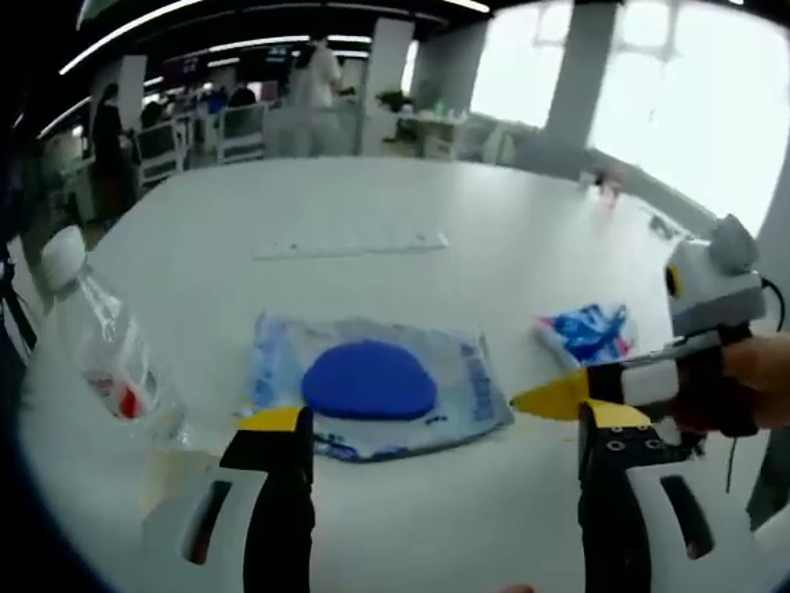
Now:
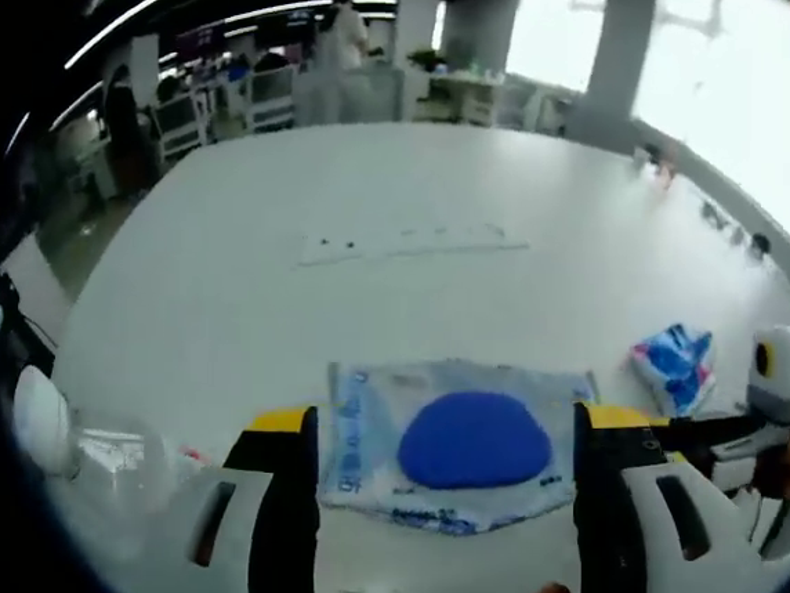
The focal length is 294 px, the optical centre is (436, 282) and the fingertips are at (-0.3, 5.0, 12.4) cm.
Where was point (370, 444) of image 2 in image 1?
[280, 376]
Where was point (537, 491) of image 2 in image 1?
[422, 428]
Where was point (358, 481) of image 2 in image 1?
[266, 403]
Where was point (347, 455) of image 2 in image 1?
[259, 380]
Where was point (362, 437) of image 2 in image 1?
[275, 370]
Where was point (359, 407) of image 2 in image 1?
[275, 347]
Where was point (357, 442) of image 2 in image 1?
[270, 374]
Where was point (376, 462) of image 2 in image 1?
[283, 390]
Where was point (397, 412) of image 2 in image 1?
[303, 354]
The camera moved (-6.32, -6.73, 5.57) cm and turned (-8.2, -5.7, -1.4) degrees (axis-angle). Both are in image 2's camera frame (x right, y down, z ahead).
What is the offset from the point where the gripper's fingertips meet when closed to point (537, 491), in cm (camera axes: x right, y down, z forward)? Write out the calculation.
Match in image 1: (422, 428)
Lens distortion: too large to triangulate
Depth by eye ≈ 16.2 cm
Right of the camera ≈ 7.3 cm
Down from the camera ≈ 14.9 cm
Offset = (right, down, depth) - fingertips = (7.3, 14.9, 16.2) - (-0.3, 5.0, 12.4) = (7.6, 9.9, 3.8) cm
Would closing now pinch that exact spot? no
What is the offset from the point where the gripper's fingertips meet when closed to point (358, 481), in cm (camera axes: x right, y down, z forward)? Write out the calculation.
Match in image 1: (266, 403)
Lens distortion: too large to triangulate
Depth by eye ≈ 15.4 cm
Right of the camera ≈ -5.1 cm
Down from the camera ≈ 12.9 cm
Offset = (right, down, depth) - fingertips = (-5.1, 12.9, 15.4) - (-0.3, 5.0, 12.4) = (-4.8, 7.9, 3.0) cm
Would closing now pinch that exact spot? no
